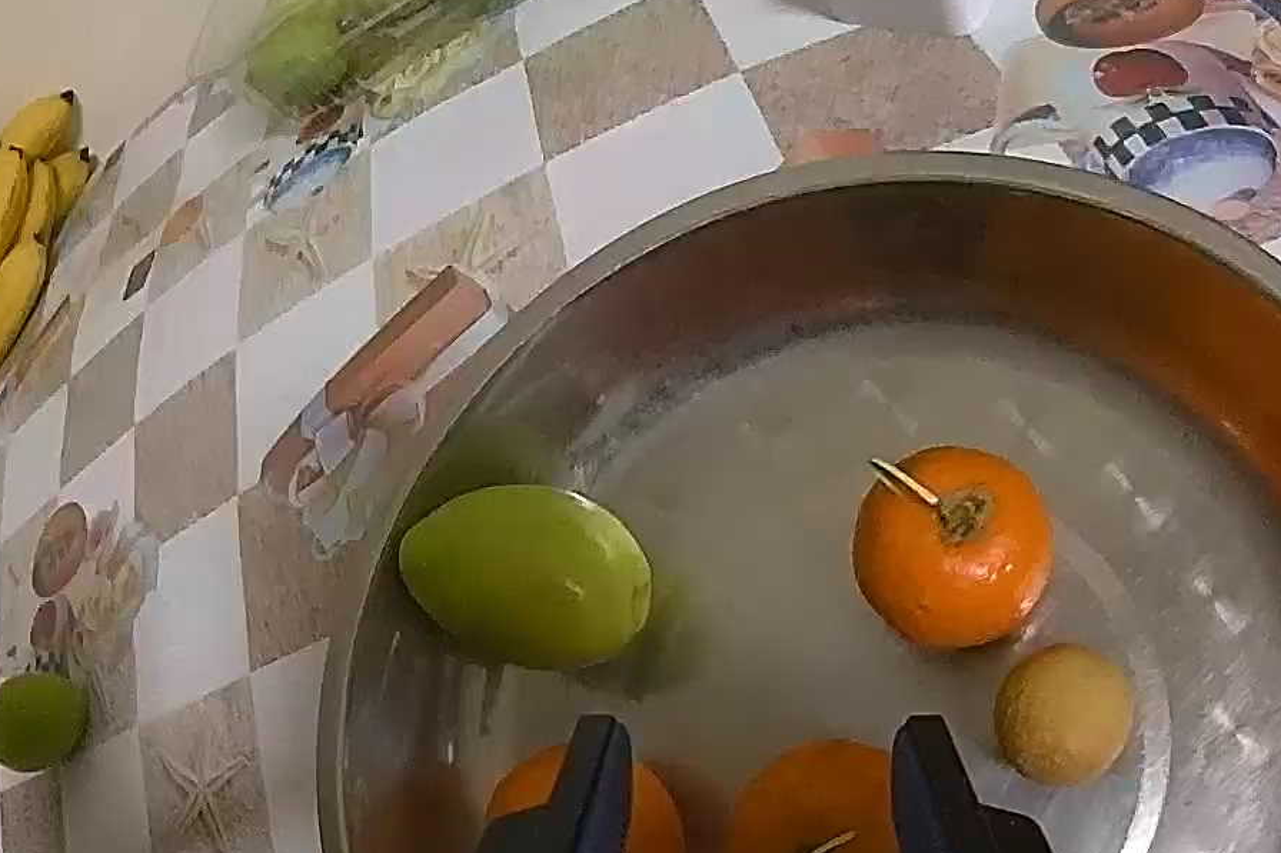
[request] If the green mango located at (526, 575) were exchanged with the small tan fruit located at (1062, 715), would the green mango located at (526, 575) have to travel leftward in the camera's view?
[reply] no
[request] In a Ken Burns effect going from the green mango located at (526, 575) to the small tan fruit located at (1062, 715), does the view drift right or left?
[reply] right
